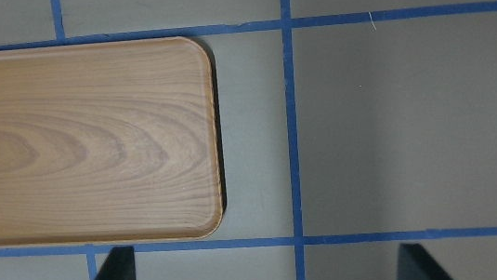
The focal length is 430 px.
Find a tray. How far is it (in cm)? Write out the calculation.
Pixel: (77, 143)
Opposite edges: (70, 45), (86, 242)
Apparent size = sqrt((86 - 70)^2 + (242 - 45)^2) = 198 px
Real size: about 22.7 cm
Depth = focal length * real size / apparent size = 430 * 22.7 / 198 = 49.3 cm
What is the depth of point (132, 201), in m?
0.489
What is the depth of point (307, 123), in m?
0.462
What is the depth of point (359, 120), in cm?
45.8
